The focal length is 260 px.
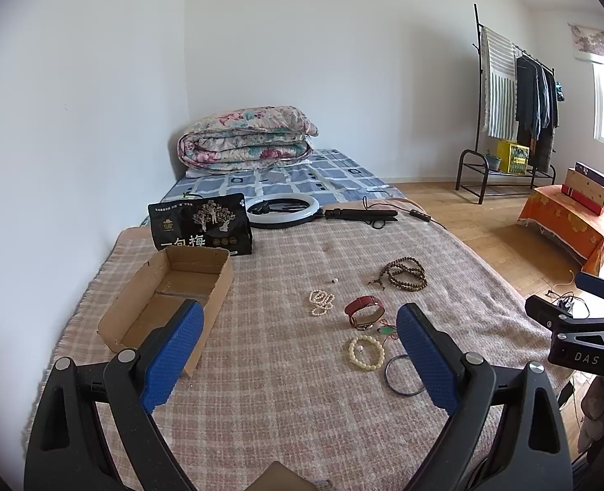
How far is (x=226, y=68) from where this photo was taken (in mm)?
1370

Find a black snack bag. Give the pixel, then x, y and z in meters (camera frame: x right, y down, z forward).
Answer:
(200, 229), at (-0.232, -0.035, 0.552)

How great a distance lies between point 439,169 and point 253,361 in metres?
2.33

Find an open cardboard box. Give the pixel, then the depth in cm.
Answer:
(168, 299), 44.5 cm

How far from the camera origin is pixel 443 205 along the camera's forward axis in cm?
163.7

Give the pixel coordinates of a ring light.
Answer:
(283, 208)

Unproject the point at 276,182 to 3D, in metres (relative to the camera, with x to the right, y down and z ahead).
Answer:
(-0.112, -0.279, 1.108)

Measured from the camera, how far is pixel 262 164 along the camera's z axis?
130.6 cm

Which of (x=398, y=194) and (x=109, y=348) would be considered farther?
(x=398, y=194)

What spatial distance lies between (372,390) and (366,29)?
2114 millimetres

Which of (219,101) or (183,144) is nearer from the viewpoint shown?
(183,144)

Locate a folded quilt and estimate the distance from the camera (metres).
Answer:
[247,136], 1.218 metres

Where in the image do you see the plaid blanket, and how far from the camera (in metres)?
(297, 386), 0.311 metres

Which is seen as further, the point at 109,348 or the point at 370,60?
the point at 370,60

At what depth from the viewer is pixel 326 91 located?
1.58m

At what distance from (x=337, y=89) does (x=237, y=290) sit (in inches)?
66.08

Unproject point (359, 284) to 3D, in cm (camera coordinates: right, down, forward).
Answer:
(11.1, 7.6, 48.7)

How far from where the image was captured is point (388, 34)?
54.02 inches

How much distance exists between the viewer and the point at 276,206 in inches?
33.28

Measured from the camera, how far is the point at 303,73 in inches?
58.48

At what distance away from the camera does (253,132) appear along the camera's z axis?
1.21 meters

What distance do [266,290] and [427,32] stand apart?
2.32 metres
